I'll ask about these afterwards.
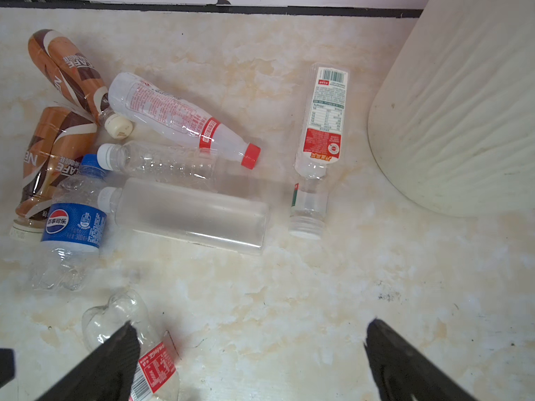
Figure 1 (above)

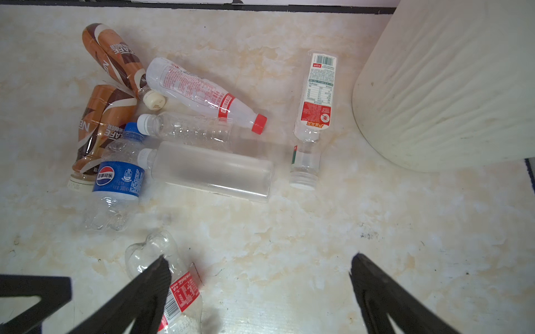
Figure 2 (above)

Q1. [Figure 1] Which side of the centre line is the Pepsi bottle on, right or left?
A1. left

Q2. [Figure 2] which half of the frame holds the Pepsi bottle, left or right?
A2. left

